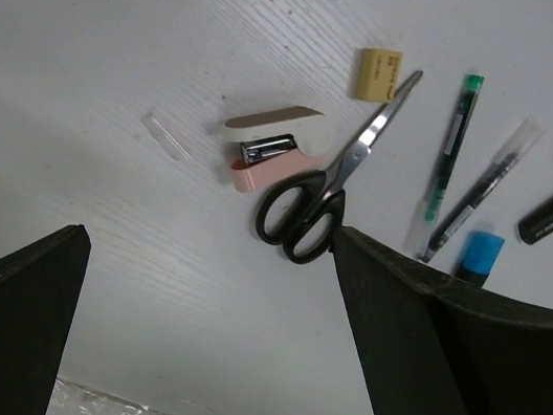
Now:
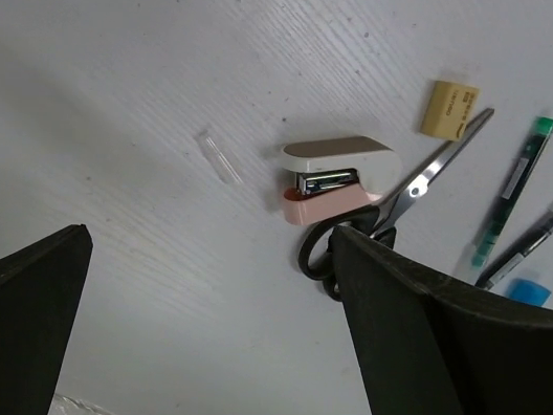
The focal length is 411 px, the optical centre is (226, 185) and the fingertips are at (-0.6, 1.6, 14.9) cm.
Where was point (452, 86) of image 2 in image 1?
[376, 52]
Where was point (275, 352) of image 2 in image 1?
[247, 318]
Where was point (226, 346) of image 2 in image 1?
[199, 316]
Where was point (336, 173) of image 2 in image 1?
[275, 140]
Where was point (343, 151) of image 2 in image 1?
[277, 119]
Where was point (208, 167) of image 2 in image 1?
[158, 147]
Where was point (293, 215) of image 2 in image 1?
[242, 184]
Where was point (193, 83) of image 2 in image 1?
[133, 70]
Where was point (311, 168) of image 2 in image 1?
[250, 136]
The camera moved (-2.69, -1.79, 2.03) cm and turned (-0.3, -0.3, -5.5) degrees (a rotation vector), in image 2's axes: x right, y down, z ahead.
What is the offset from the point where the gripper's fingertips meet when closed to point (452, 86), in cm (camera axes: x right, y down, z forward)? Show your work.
Same point in image 1: (376, 52)
Lens distortion: small
Corrected for the turn = (376, 52) rotated by (0.3, 0.3, 5.5) degrees = (391, 65)
Shift in x = 391 - 452 = -61 px
Pixels from centre = 391 - 226 = 165 px
Depth = (focal length * move right - pixels from centre * move ahead) / shift = (411 * (-2.69) - 165 * 2.03) / (-61) = (-1105.59 - 334.95) / (-61) = -1440.54 / (-61) = 23.6 cm
Right of the camera ~ 13.2 cm
Down from the camera ~ -5.7 cm
Offset = (right, down, depth) - fingertips = (13.2, -5.7, 23.6) - (-0.6, 1.6, 14.9) = (13.8, -7.3, 8.7) cm
Between the fingers? no
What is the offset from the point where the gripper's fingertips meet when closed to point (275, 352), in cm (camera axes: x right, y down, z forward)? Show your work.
Same point in image 1: (247, 318)
Lens distortion: small
Corrected for the turn = (247, 318) rotated by (0.3, 0.3, 5.5) degrees = (236, 317)
Shift in x = 236 - 275 = -39 px
Pixels from centre = 236 - 226 = 10 px
Depth = (focal length * move right - pixels from centre * move ahead) / shift = (411 * (-2.69) - 10 * 2.03) / (-39) = (-1105.59 - 20.3) / (-39) = -1125.89 / (-39) = 28.9 cm
Right of the camera = (x - centre x) * depth / focal length = (275 - 226) * 28.9 / 411 = 3.4 cm
Down from the camera = (y - centre y) * depth / focal length = (352 - 185) * 28.9 / 411 = 11.7 cm
Offset = (right, down, depth) - fingertips = (3.4, 11.7, 28.9) - (-0.6, 1.6, 14.9) = (4.0, 10.1, 14.0) cm
Between the fingers? no
